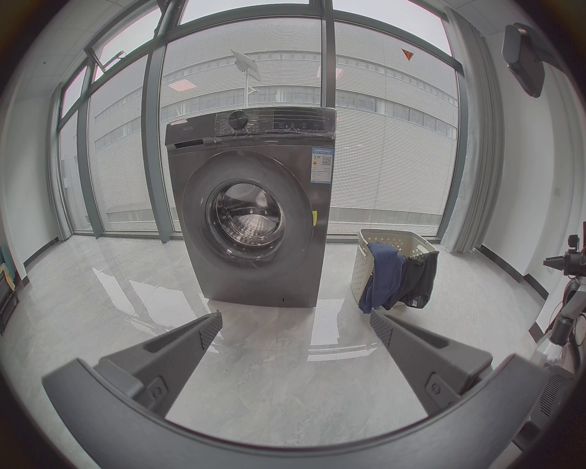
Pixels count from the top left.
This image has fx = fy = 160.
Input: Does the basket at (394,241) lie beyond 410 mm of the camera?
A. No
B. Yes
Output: B
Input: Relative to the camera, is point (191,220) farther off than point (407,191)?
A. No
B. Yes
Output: A
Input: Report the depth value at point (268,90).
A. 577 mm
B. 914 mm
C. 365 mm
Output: B
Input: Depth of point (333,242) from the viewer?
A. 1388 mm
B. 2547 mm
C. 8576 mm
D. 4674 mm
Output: A
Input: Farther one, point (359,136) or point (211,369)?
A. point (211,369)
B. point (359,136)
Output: B
